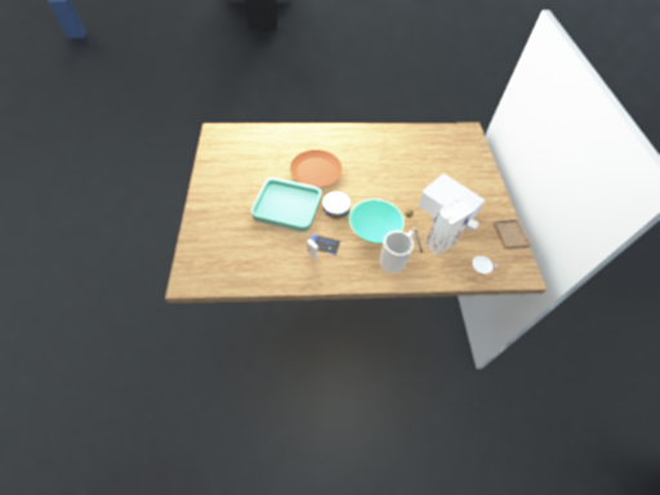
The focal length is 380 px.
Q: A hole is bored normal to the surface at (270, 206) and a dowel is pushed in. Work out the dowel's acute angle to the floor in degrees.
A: 90
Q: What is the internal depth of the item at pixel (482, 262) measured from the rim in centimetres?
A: 0.7
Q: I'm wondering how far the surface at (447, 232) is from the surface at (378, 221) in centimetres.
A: 22.7
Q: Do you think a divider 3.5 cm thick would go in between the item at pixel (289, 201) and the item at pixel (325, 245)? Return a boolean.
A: False
